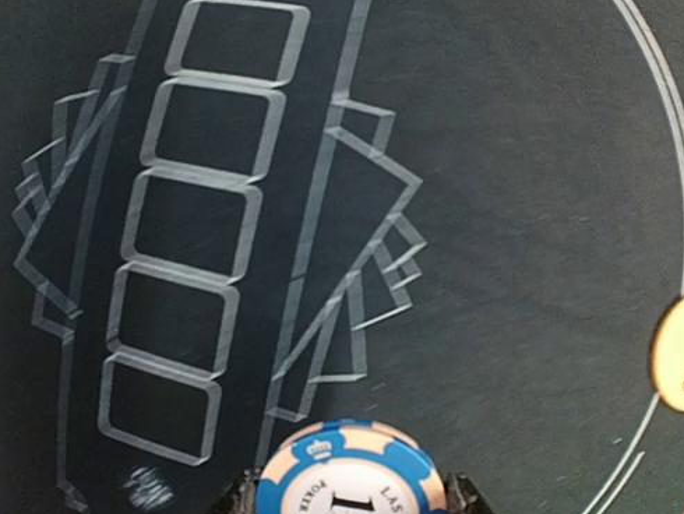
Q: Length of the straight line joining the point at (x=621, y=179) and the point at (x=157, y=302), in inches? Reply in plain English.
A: A string stretched from the point at (x=621, y=179) to the point at (x=157, y=302) would measure 7.0 inches.
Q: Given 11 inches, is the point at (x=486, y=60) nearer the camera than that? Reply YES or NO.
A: YES
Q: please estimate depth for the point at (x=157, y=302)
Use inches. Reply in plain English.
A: The point at (x=157, y=302) appears at a camera distance of 6.4 inches.
